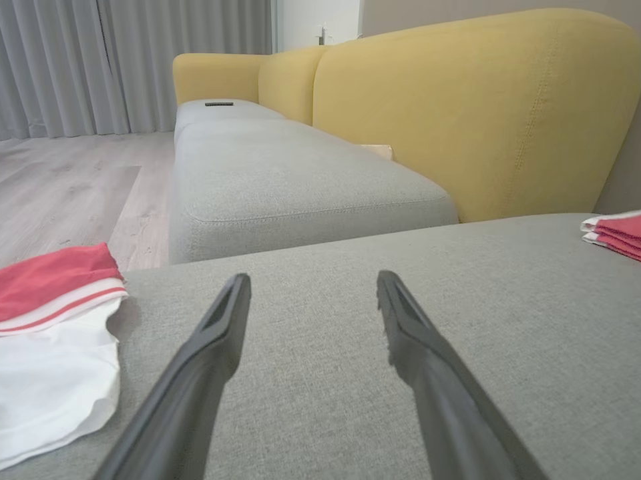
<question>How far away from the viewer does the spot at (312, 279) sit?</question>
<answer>The depth is 0.9 feet.</answer>
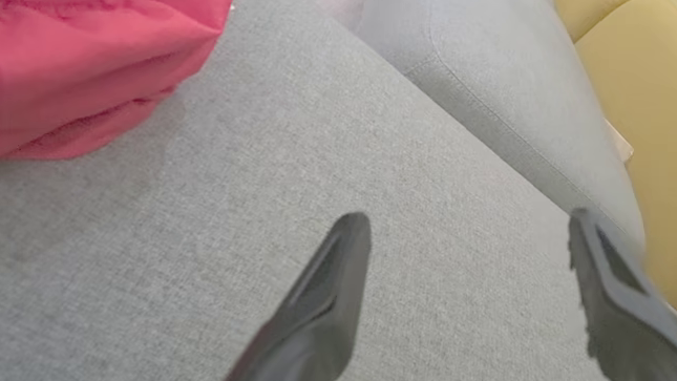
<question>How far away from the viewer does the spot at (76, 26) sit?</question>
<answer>The depth is 0.6 feet.</answer>
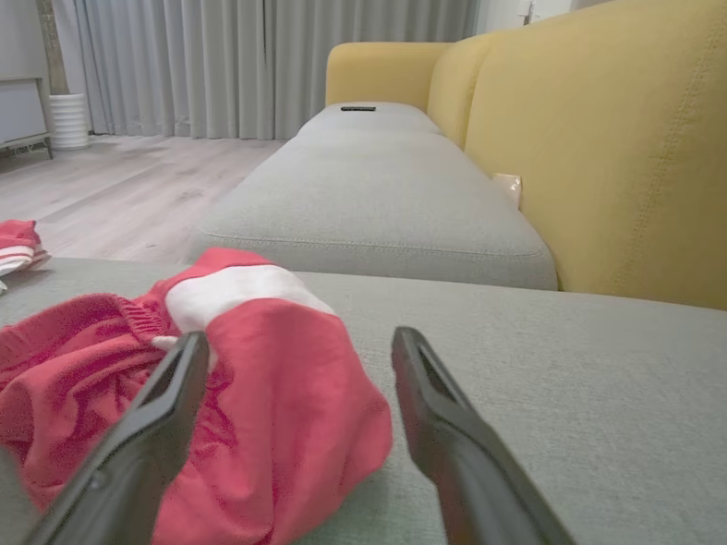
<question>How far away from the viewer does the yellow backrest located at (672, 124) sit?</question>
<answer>The depth is 1.8 feet.</answer>
